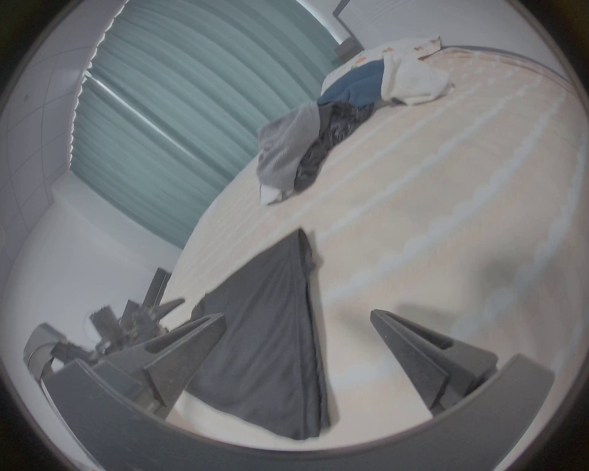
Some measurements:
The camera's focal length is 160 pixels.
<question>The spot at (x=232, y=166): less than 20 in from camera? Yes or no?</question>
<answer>No.</answer>
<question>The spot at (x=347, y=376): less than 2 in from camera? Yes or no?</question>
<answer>No.</answer>
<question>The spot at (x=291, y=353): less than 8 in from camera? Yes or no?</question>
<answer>Yes.</answer>
